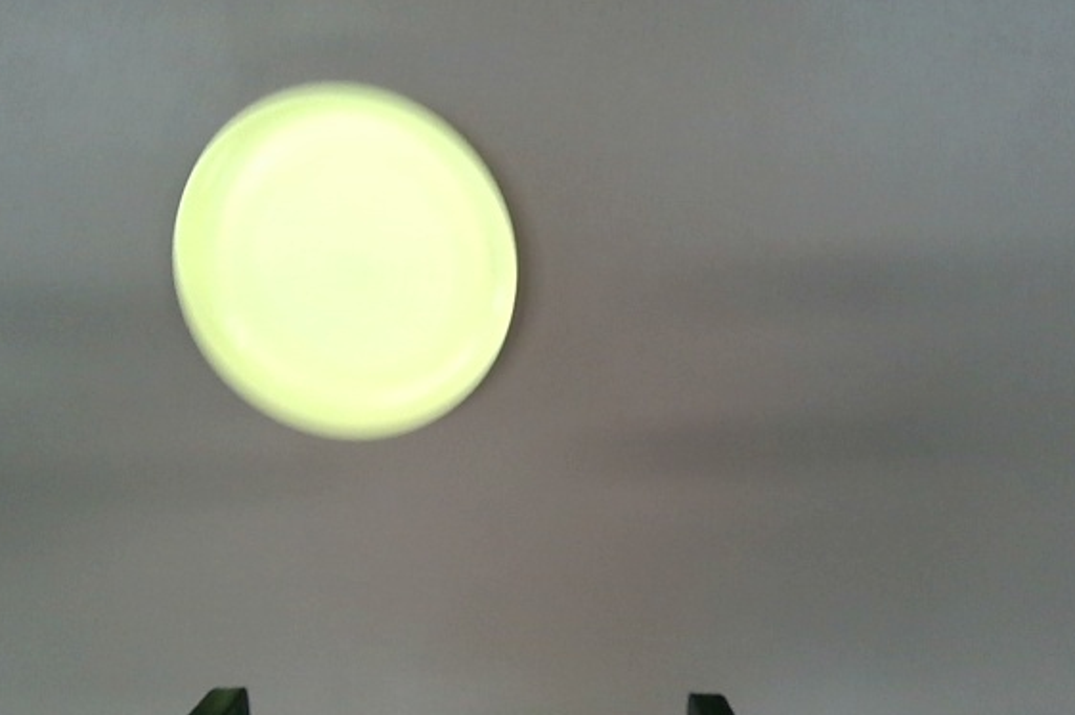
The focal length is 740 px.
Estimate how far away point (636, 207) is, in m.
0.41
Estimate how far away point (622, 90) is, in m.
0.39
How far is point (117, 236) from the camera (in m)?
0.41
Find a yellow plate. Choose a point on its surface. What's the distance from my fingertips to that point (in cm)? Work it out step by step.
Where the fingertips would meet: pixel (476, 712), depth ≈ 16.4 cm
Yellow plate: pixel (343, 247), depth ≈ 41.0 cm
Forward = object depth − fingertip depth = 41.0 − 16.4 = 24.6 cm
Right of the fingertips ≈ -9.0 cm
Down from the fingertips ≈ -16.8 cm
Distance = √(forward² + right² + down²) = √(24.6² + (-9.0)² + (-16.8)²) = 31.1 cm
